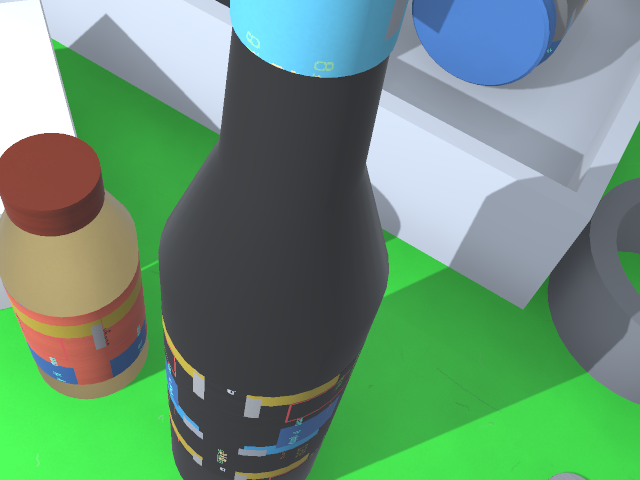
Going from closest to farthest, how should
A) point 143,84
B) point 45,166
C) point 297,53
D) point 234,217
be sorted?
1. point 297,53
2. point 234,217
3. point 45,166
4. point 143,84

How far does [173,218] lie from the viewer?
0.596 feet

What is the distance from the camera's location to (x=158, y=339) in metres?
0.324

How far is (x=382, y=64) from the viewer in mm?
129

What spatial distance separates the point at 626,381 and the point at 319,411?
17.8 cm

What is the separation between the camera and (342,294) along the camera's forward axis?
171 millimetres

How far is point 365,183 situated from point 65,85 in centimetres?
28.9

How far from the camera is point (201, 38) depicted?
1.149ft

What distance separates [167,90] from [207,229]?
0.820 ft

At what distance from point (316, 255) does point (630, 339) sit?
0.207 metres

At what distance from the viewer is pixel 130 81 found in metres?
0.406

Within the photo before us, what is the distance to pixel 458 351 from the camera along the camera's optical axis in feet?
1.120

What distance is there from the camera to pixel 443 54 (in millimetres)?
430

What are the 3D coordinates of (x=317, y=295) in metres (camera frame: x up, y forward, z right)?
(-0.012, 0.166, -0.001)

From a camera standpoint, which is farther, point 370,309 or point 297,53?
point 370,309

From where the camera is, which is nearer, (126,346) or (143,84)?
(126,346)

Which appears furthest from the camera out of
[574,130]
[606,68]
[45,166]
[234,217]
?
[606,68]

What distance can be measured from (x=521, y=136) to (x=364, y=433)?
0.667 feet

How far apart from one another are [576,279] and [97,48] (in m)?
0.275

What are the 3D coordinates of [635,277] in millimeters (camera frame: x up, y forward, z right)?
(-19, 380, 162)

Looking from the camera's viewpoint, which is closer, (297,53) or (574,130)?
(297,53)

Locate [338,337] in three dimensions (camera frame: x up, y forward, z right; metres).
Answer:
(-0.023, 0.178, 0.004)

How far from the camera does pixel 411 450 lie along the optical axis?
0.311 metres
